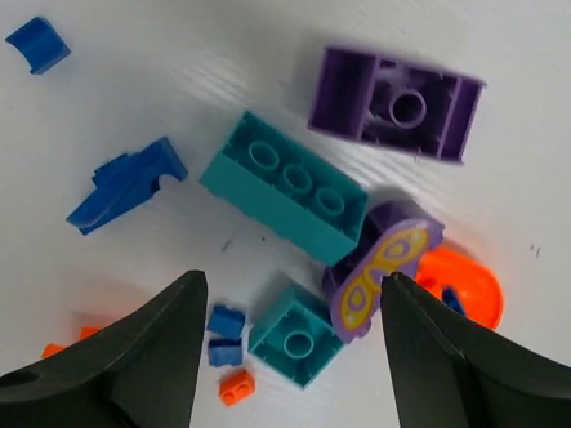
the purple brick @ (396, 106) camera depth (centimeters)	18.2
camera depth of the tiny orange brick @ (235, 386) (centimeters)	23.9
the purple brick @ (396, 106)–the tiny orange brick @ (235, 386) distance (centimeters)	14.7
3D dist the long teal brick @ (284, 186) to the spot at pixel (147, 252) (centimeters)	7.3
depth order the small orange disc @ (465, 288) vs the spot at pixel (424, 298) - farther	small orange disc @ (465, 288)
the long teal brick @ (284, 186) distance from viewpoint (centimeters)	19.6
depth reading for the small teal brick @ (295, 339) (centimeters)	22.5
